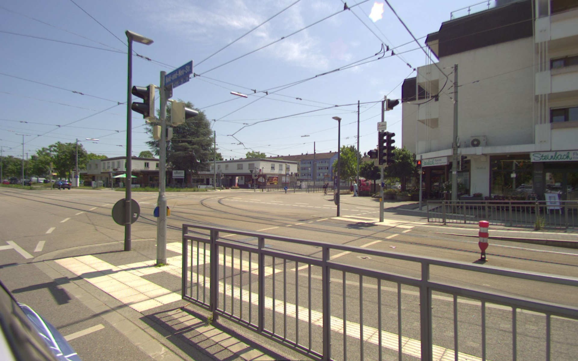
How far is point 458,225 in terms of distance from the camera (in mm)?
10764

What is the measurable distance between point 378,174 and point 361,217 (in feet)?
75.5

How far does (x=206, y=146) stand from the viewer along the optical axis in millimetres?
63981

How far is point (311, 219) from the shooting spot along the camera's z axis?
12.4 m

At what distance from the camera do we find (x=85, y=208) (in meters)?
15.5

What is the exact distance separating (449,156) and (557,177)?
813cm

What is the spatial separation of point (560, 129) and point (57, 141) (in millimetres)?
95565

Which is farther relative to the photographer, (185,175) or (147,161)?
(147,161)

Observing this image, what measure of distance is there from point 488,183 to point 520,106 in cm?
472

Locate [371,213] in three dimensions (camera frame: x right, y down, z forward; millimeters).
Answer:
(4541, 1732, 15632)

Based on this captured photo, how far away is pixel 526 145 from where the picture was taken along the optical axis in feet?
53.4

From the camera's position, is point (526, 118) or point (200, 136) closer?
point (526, 118)

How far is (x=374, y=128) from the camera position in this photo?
12.7 meters

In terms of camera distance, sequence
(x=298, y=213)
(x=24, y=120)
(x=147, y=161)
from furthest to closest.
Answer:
1. (x=147, y=161)
2. (x=24, y=120)
3. (x=298, y=213)

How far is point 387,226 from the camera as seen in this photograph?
35.1 feet

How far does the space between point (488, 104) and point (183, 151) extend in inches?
2090

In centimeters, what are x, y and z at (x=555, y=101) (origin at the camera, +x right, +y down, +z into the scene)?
(1524, -424, 1688)

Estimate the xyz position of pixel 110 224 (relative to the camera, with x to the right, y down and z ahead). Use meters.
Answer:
(-5.75, 1.46, 9.92)

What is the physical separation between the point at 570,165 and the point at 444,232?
13036mm

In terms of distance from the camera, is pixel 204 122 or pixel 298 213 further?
pixel 204 122

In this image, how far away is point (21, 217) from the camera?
11382 mm

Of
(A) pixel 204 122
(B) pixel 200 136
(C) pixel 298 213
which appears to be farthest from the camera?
(A) pixel 204 122

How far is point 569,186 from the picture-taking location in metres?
16.4
